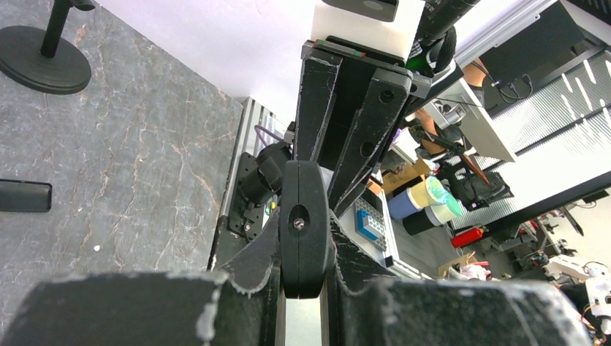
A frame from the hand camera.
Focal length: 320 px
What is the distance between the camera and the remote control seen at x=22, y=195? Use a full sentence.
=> In camera coordinates, the remote control seen at x=22, y=195 has a depth of 36.3 centimeters.
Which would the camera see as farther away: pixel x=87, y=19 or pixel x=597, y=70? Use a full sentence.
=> Seen from the camera, of pixel x=87, y=19 and pixel x=597, y=70 the further one is pixel x=597, y=70.
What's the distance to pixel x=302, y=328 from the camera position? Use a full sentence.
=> The estimated depth of pixel x=302, y=328 from the camera is 55.5 centimeters.
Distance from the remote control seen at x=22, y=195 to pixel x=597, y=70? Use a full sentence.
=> The distance separating pixel x=597, y=70 and the remote control seen at x=22, y=195 is roughly 486.4 centimeters.
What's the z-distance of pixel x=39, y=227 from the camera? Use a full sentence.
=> The camera sees pixel x=39, y=227 at a depth of 36.2 centimeters.
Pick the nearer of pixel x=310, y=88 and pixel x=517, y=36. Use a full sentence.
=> The nearer to the camera, of pixel x=310, y=88 and pixel x=517, y=36, is pixel x=310, y=88.
